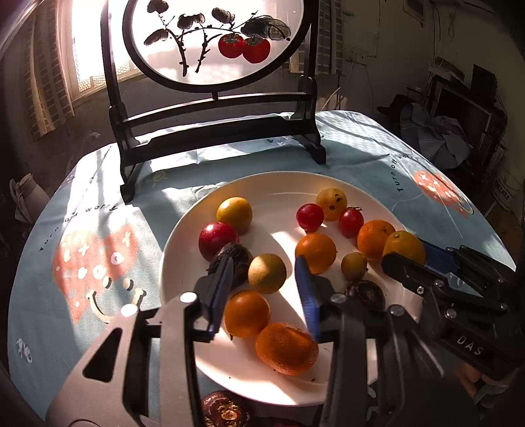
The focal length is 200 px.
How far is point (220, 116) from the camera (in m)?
0.846
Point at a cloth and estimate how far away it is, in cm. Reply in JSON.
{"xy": [425, 202], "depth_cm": 25.6}
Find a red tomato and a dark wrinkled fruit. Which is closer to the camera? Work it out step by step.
Red tomato: pixel (310, 217), depth ≈ 21.6 cm
Dark wrinkled fruit: pixel (241, 257), depth ≈ 16.1 cm
Depths: 16.1 < 21.6
Closer to the camera: dark wrinkled fruit
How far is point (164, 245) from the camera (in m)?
0.211
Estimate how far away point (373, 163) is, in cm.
33.6
